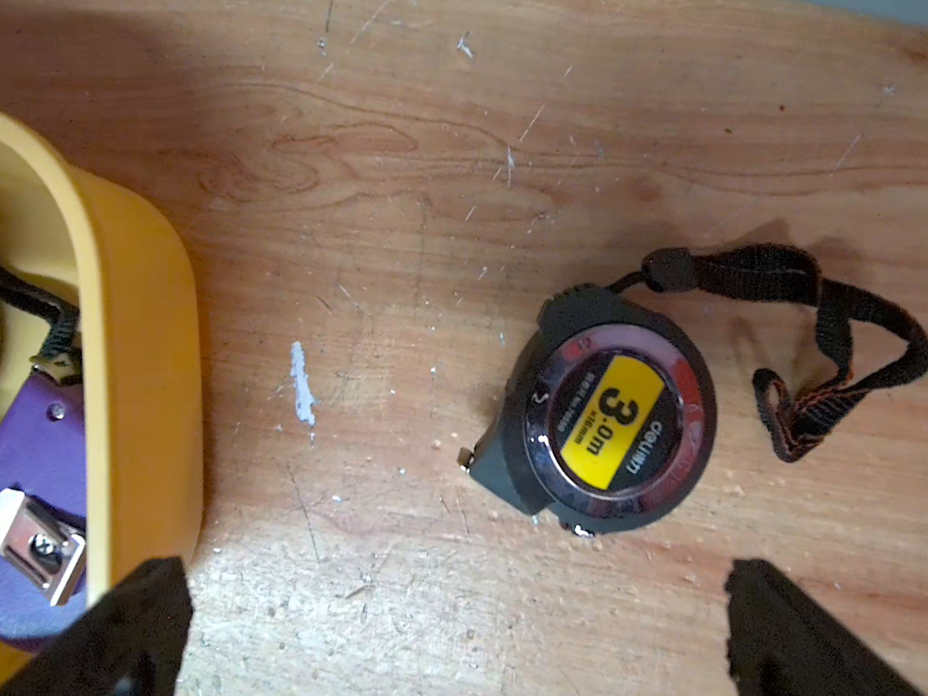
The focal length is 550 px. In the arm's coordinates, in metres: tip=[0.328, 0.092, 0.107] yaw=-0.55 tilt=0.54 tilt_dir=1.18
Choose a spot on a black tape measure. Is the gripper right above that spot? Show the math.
Black tape measure: pixel (598, 441)
Where the gripper would land: (489, 490)
Offset right in the picture ≈ 0.030 m
Offset up in the picture ≈ 0.014 m
Picture right, in the arm's axes = (cos(yaw), sin(yaw)) = (cos(-0.55), sin(-0.55)) = (0.853, -0.523)
Picture up, in the arm's axes = (-sin(yaw), cos(yaw)) = (0.523, 0.853)
Move = offset right · picture right + offset up · picture up = 0.030 · (0.853, -0.523) + 0.014 · (0.523, 0.853) = (0.033, -0.004) m
New position = tip + move = (0.328, 0.092) + (0.033, -0.004) = (0.361, 0.088) m
Distance to move = √(0.033² + (-0.004)²) = 0.033 m
Lined up (within 0.02 m)? 0.033 ≥ 0.02, so no
